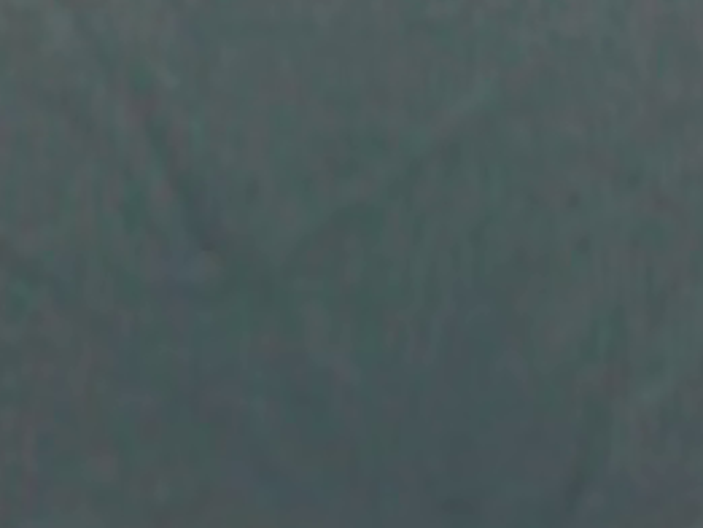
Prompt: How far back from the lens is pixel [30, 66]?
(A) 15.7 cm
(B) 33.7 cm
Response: B

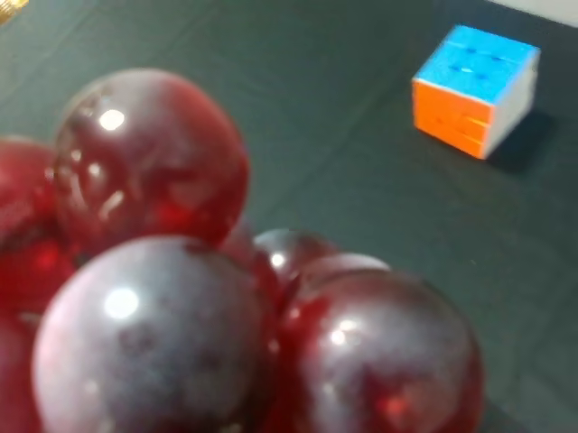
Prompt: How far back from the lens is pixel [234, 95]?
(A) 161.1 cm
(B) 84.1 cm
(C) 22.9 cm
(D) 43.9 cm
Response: D

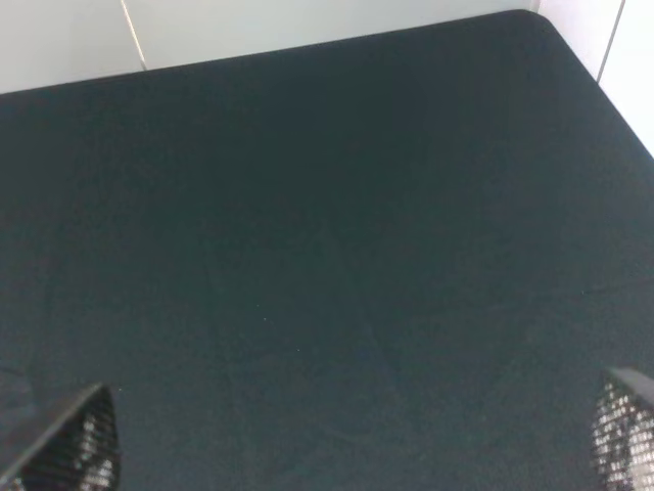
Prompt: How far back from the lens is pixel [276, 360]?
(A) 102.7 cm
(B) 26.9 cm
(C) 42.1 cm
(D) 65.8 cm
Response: C

